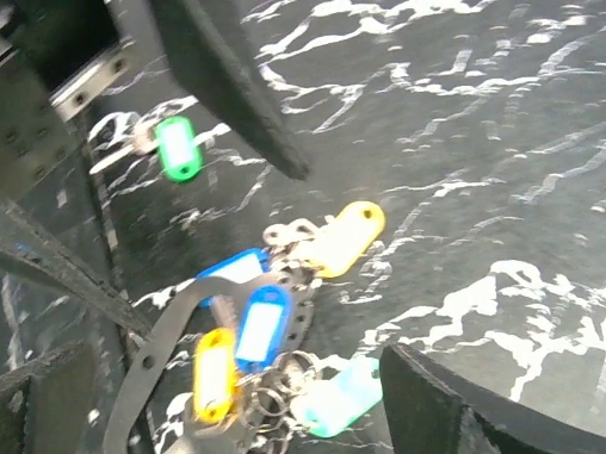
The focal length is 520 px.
To move the green tag @ (x=181, y=161) farther from the frame's centre, would a right or left pan of the camera help?
Answer:
right
After mirroring the image left-to-right, which would appear higher, the green tag @ (x=181, y=161) or the yellow tag @ (x=214, y=396)?
Answer:
the green tag
